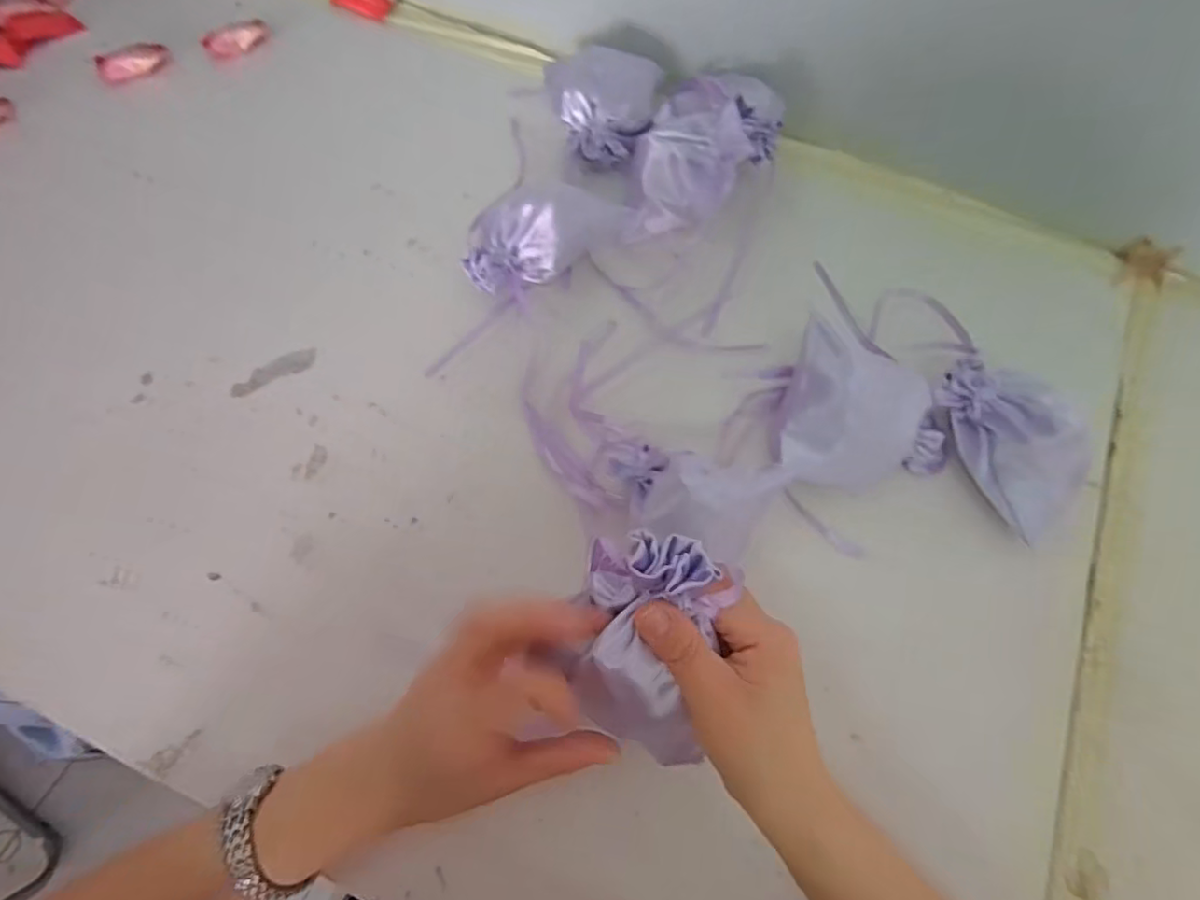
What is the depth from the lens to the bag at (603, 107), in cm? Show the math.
Opposite edges: (603, 46), (603, 168)
Physical size across the view ≈ 11.1 cm
Size in pixels = 168 - 46 = 122 px
Focal length ≈ 600 px
Depth = focal length * physical size / size in pixels = 600 * 11.1 / 122 = 54.6 cm
